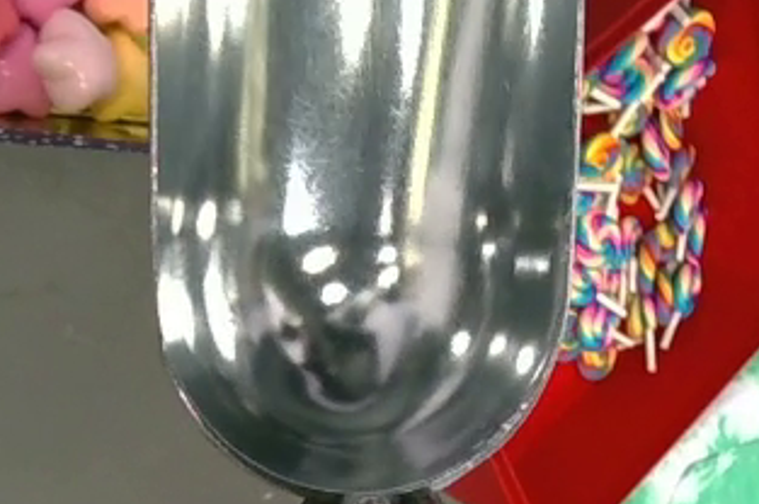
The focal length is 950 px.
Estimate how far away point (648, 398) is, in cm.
43.9
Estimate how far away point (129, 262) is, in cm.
28.9
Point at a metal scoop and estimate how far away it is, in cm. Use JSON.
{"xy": [367, 44], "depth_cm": 12.4}
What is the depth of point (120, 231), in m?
0.283
